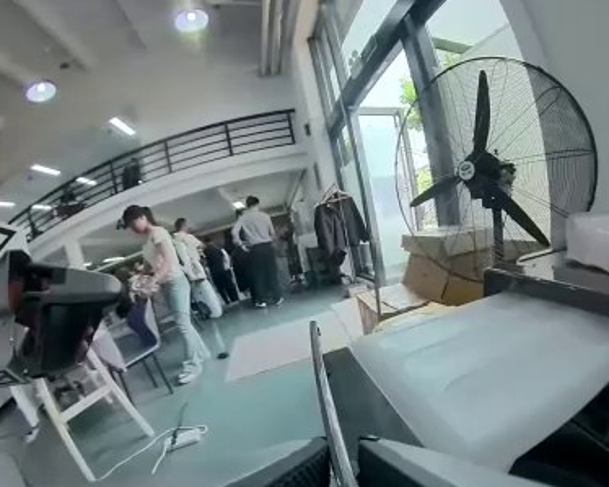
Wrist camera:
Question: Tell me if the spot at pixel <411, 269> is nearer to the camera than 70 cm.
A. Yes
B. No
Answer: B. No

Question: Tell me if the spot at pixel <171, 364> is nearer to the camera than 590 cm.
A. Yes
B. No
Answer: A. Yes

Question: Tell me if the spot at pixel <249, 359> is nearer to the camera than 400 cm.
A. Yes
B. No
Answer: A. Yes

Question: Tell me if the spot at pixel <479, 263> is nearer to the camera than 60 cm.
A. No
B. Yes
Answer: A. No

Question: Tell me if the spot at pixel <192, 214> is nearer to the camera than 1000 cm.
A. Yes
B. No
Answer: A. Yes

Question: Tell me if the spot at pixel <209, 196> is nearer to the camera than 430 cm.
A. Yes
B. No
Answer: B. No

